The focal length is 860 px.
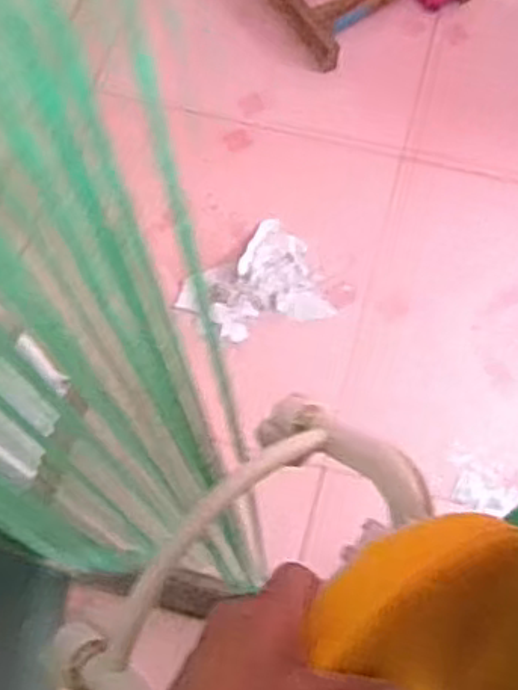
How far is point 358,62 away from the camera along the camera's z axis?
1619mm

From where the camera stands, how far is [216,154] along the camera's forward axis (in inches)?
62.22

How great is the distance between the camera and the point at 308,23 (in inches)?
64.03

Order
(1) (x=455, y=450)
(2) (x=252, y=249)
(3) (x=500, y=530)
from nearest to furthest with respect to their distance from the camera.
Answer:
(3) (x=500, y=530), (1) (x=455, y=450), (2) (x=252, y=249)

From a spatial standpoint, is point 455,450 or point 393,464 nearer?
point 393,464

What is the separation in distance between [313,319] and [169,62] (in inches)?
22.27

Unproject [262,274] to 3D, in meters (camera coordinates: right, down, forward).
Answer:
(0.006, -0.121, 1.473)

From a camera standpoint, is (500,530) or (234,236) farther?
(234,236)

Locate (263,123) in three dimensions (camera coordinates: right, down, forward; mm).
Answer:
(9, -409, 1594)

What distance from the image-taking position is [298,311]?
57.35 inches

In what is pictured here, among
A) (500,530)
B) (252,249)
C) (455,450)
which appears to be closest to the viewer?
(500,530)

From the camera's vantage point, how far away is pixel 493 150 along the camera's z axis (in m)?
1.553

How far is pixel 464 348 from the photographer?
1.402m

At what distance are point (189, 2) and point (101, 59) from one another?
213 millimetres

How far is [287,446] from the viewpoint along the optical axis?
52.1 cm

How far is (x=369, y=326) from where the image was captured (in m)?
1.434

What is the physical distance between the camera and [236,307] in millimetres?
1456

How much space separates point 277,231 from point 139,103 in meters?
0.376

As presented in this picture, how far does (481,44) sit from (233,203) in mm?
556

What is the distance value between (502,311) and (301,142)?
48.1cm

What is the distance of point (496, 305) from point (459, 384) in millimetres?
157

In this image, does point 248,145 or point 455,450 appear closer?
point 455,450

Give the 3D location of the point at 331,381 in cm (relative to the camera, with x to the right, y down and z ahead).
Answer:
(12.1, 6.0, 142.2)
